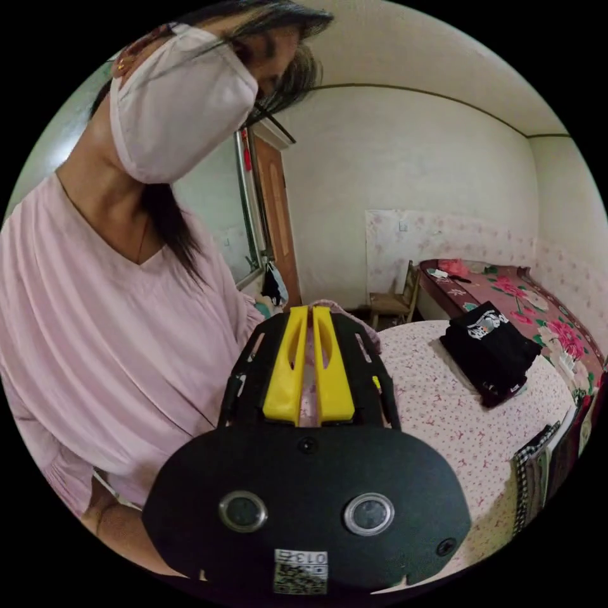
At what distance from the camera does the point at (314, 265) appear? It's about 217.8 centimetres away.
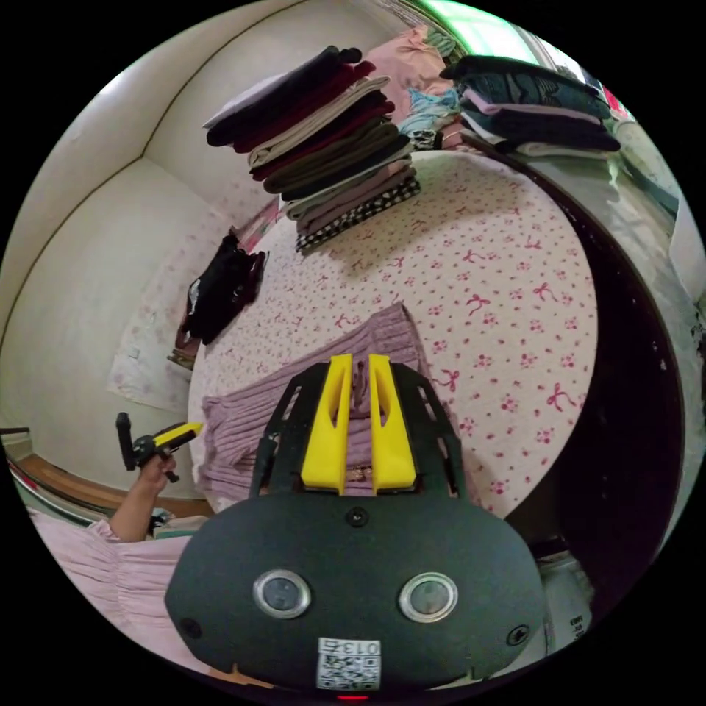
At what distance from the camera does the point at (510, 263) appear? It's about 25.1 centimetres away.
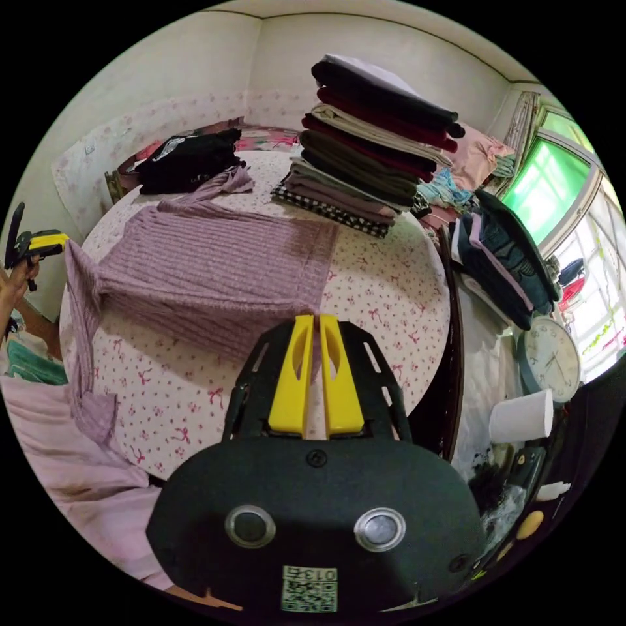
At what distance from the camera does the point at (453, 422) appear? It's about 30.7 centimetres away.
